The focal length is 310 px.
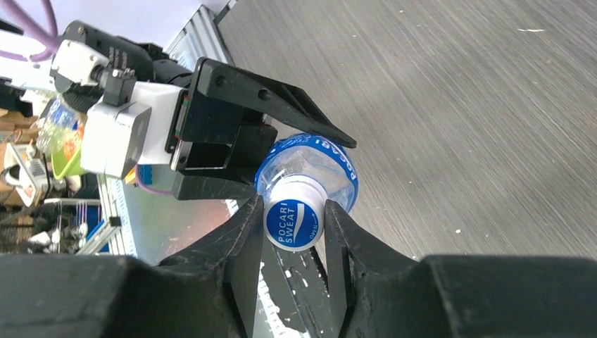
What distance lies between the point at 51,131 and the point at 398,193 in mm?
961

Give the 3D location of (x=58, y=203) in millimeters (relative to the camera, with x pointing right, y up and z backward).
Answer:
(-1863, -262, -2323)

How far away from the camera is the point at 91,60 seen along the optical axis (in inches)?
6.66

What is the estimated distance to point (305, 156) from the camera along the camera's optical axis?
0.177 m

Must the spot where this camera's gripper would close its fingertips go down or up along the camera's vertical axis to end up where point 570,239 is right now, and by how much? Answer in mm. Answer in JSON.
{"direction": "down", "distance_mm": 53}

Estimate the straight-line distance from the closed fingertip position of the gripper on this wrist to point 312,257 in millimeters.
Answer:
338

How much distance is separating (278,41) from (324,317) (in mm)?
468

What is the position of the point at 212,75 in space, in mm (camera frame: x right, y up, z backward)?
(-57, 61, -198)

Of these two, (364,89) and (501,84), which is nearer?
(501,84)

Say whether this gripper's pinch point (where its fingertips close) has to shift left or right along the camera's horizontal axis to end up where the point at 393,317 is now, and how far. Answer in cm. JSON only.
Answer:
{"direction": "right", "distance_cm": 1.9}

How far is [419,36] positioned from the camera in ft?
1.340

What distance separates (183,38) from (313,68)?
403mm

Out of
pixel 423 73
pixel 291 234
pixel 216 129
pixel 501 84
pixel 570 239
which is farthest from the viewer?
pixel 423 73

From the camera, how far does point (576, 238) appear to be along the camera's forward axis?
30.0cm

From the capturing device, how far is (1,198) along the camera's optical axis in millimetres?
2557

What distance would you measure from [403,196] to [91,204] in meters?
2.773

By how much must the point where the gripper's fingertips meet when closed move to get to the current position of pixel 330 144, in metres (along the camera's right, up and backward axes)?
(0.022, 0.033, -0.041)

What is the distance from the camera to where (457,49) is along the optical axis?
0.379m

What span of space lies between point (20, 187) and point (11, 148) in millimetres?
330

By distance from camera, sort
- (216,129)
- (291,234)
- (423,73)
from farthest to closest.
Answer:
(423,73), (216,129), (291,234)

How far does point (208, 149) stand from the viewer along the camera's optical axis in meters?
0.247

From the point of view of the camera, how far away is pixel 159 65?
0.936ft

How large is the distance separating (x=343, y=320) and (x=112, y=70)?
0.582ft

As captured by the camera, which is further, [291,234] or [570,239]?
[570,239]

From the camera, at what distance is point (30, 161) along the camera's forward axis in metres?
2.339

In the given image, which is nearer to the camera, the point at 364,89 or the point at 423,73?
the point at 423,73

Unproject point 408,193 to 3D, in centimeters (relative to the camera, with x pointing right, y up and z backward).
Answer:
(14.1, -3.1, -39.6)
